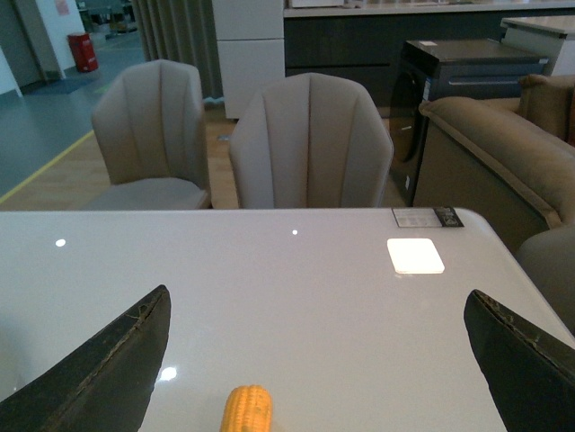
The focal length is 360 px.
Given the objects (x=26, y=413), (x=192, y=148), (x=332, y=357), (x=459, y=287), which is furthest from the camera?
(x=192, y=148)

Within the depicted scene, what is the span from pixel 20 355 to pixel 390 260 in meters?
0.597

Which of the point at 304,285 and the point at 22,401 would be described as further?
the point at 304,285

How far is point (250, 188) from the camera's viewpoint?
1041 mm

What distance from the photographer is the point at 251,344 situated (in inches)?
19.92

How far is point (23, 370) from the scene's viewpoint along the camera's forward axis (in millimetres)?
470

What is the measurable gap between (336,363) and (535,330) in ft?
1.412

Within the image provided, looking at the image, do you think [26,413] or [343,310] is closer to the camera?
[26,413]

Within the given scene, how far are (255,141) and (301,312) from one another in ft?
1.951

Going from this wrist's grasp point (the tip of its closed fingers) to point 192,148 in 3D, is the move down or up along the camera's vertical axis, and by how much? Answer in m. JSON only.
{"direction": "up", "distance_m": 0.295}

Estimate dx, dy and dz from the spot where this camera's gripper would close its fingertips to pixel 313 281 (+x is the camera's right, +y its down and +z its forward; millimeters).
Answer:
(36, 83, 519)

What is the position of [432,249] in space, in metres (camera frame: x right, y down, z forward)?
(0.278, 0.057, 0.686)

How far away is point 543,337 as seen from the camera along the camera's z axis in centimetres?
7.9

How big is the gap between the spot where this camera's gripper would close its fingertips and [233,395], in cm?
33.1

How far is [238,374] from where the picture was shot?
1.510ft

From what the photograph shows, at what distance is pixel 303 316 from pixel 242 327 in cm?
9.4

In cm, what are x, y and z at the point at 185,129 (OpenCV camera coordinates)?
(-37.9, -33.8, 132.4)

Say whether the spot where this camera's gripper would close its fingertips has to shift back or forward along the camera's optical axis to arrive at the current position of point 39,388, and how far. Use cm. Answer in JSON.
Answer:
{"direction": "back", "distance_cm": 3.7}

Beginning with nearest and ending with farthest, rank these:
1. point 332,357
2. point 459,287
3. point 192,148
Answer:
1. point 332,357
2. point 459,287
3. point 192,148

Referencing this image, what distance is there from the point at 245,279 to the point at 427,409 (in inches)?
13.27

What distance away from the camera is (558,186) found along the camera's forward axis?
95.3cm

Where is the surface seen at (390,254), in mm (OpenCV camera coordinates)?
(194, 64, 677)

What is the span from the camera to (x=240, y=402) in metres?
0.366

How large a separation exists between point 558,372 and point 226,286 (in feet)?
1.870

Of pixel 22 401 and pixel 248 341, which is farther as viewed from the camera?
pixel 248 341

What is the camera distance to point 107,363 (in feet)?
0.231

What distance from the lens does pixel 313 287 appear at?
606mm
